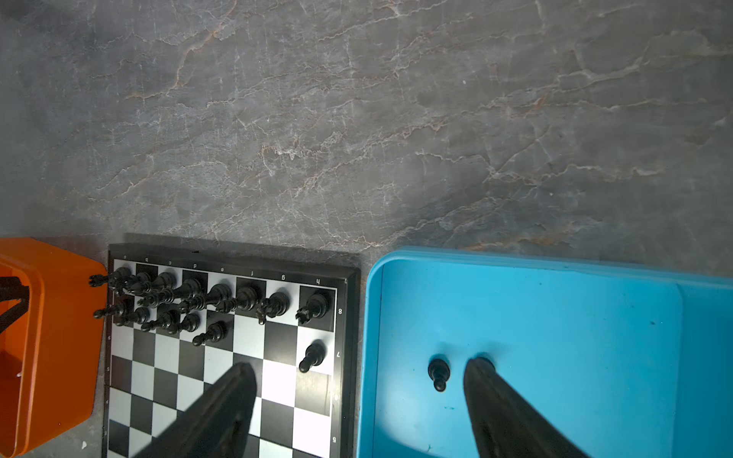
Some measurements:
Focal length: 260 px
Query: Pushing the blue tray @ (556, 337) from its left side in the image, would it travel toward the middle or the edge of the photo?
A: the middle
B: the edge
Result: B
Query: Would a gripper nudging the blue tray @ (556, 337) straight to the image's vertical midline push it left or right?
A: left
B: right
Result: A
